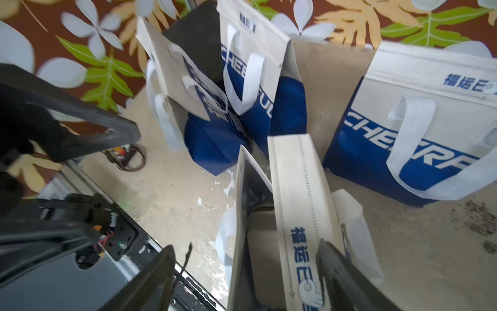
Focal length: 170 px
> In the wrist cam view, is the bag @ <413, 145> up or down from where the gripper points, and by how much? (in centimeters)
0.3 centimetres up
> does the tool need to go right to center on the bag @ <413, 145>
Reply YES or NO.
YES
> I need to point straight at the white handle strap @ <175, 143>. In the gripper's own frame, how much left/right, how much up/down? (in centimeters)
13.3 centimetres left / 3.5 centimetres down
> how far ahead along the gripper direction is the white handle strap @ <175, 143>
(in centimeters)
approximately 22.6 centimetres
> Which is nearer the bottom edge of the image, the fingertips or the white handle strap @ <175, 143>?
the fingertips
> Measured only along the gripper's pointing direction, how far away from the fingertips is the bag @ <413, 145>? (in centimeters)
approximately 13.3 centimetres
